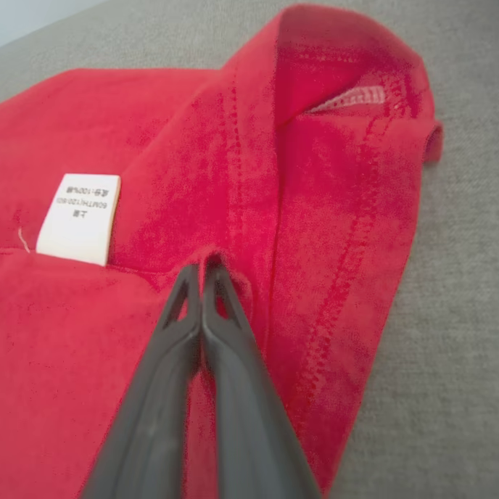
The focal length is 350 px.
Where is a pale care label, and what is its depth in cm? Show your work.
Position in the image: (74, 238)
Edge pixels: (70, 259), (86, 174)
Apparent span = √((86 - 70)² + (259 - 174)²) = 86 px
True span ≈ 3.4 cm
Distance from the camera = focal length × true span / apparent span = 350 × 3.4 / 86 = 13.8 cm
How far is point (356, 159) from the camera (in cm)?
11.2
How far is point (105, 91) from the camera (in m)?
0.160
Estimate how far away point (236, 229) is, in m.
0.116
